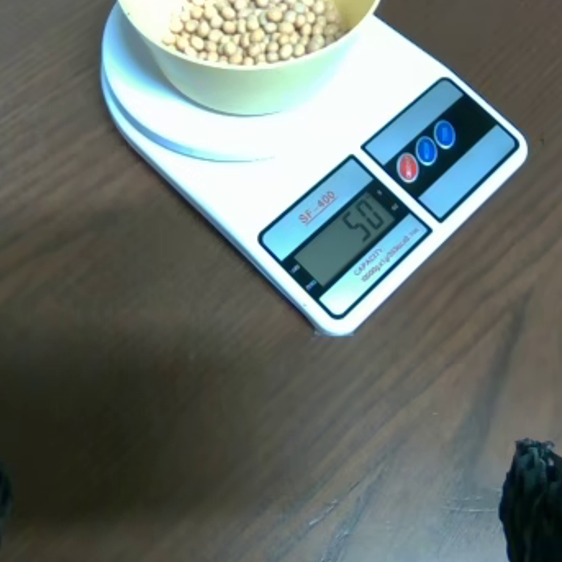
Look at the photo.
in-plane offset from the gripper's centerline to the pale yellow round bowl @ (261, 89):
Right: 0 centimeters / up: 5 centimeters.
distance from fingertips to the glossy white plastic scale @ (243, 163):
19 centimeters.
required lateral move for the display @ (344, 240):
Right.
